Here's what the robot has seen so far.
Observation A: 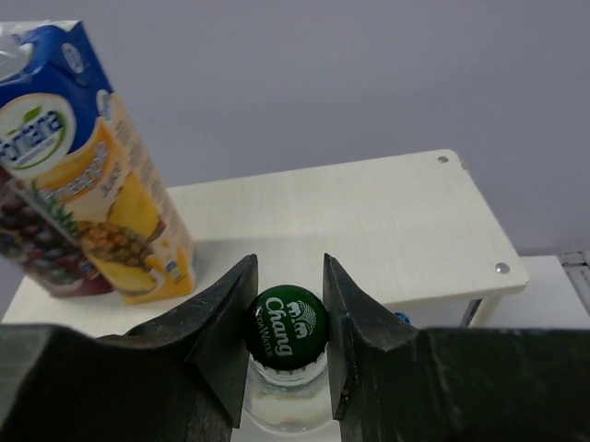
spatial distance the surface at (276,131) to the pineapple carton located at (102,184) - 33 centimetres
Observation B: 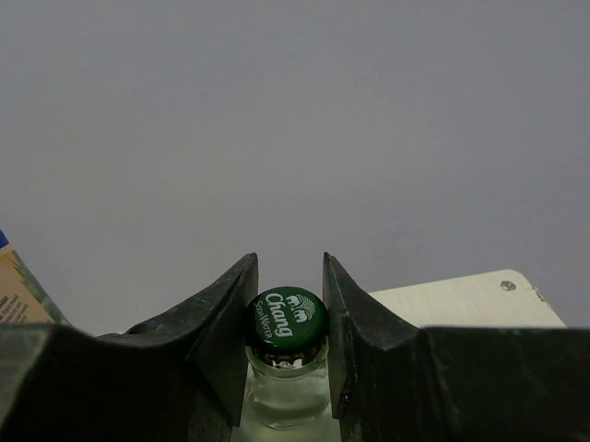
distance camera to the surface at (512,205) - 39 centimetres
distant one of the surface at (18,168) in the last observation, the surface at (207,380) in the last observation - the surface at (18,168) in the last observation
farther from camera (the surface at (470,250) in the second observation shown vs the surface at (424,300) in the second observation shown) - the surface at (470,250) in the second observation shown
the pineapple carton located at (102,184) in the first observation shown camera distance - 24 centimetres
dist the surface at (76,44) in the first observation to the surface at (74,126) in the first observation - 5 centimetres
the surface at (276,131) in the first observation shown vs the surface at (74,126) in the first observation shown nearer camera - the surface at (74,126) in the first observation shown
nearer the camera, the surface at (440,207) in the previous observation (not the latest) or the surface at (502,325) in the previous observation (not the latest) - the surface at (440,207) in the previous observation (not the latest)
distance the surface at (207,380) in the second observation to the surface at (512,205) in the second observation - 40 centimetres
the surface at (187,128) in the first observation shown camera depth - 53 centimetres
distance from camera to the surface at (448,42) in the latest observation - 31 centimetres
